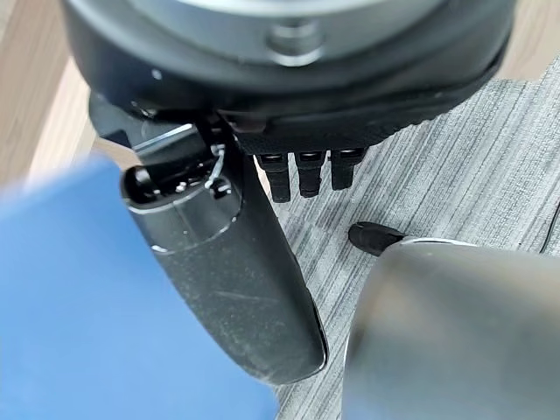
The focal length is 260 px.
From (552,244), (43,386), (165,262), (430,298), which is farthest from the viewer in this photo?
(552,244)

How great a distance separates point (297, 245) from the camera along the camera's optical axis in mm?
653

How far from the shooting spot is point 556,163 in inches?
18.41

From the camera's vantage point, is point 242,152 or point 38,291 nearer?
point 242,152

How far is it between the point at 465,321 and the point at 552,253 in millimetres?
565

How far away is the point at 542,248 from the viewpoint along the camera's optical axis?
47.0cm

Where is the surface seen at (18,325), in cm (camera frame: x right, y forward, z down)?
(-12.4, 12.6, 5.1)

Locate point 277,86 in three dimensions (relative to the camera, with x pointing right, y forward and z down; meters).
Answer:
(0.000, 0.046, -0.023)

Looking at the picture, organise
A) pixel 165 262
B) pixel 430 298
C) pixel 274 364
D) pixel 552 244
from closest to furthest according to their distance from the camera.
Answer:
1. pixel 165 262
2. pixel 274 364
3. pixel 430 298
4. pixel 552 244

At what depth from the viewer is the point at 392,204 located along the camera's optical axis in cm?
56.8

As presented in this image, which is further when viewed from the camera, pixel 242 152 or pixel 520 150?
pixel 520 150

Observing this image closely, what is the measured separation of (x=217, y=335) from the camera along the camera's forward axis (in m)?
0.08

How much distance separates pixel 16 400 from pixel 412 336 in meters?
0.18

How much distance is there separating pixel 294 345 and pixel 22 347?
0.14 m

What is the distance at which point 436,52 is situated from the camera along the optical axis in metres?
0.04

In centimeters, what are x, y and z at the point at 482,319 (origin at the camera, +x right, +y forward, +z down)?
(6.9, 8.9, 3.4)

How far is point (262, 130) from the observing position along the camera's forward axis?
6.0cm

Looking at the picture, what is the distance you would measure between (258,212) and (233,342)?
41 millimetres

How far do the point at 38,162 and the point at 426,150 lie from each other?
2.152 ft

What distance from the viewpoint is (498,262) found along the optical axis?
0.345 feet

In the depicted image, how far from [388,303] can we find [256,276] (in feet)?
0.26

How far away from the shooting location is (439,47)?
0.04 metres

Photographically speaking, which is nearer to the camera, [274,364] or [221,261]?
[221,261]
